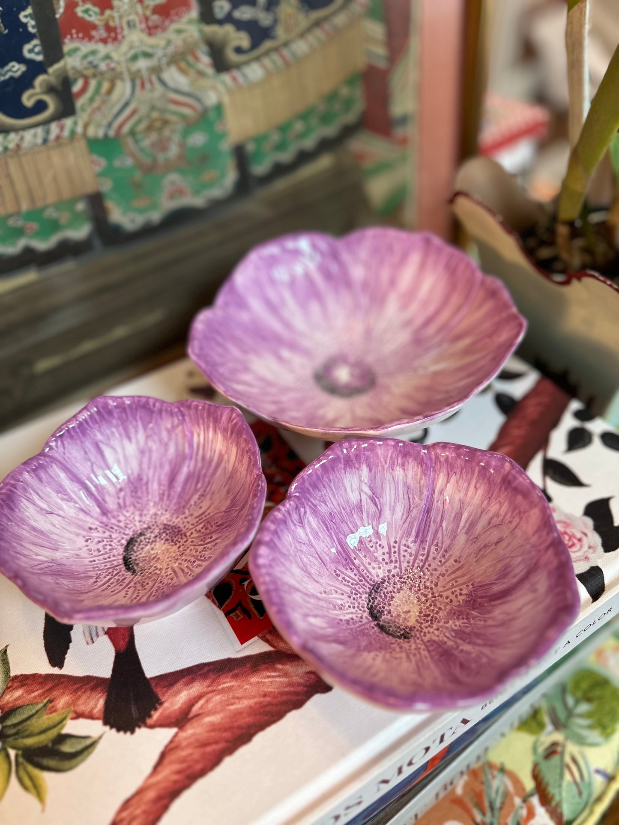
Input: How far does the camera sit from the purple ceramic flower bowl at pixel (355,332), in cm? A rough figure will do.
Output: I'd say 48 centimeters.
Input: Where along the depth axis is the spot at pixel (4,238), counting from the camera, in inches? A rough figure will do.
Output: Maybe 17 inches.
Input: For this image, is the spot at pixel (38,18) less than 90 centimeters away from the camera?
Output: Yes.
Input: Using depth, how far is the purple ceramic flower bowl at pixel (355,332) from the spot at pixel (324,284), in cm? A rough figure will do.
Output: Straight line: 3 centimeters.
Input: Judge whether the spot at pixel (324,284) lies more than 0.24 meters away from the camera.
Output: Yes.
